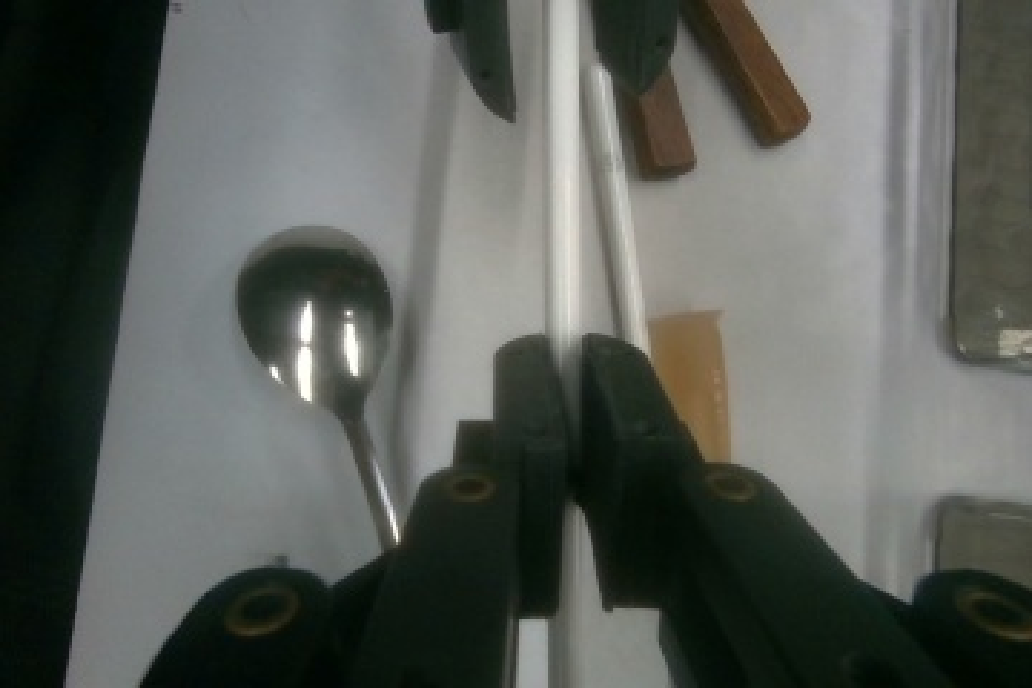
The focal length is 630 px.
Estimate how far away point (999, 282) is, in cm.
18.7
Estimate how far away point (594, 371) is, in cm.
8.5
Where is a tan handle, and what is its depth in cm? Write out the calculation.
Pixel: (786, 110)
Edge pixels: (726, 76), (770, 50)
Apparent size = √((770 − 726)² + (76 − 50)²) = 51 px
True size ≈ 1.5 cm
Distance = focal length × true size ÷ apparent size = 630 × 1.5 ÷ 51 = 18.5 cm
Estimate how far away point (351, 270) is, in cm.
15.6
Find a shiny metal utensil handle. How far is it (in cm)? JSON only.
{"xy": [356, 425], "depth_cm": 14.9}
